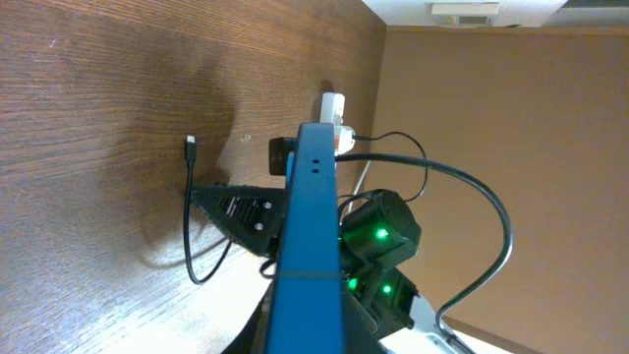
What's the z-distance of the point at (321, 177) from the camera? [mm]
113 mm
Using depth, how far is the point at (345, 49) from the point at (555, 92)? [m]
0.516 m
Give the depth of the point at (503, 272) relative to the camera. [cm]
87.5 cm
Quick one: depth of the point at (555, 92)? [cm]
73.9 cm
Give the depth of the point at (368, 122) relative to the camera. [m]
0.901 m
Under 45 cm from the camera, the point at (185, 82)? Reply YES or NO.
YES
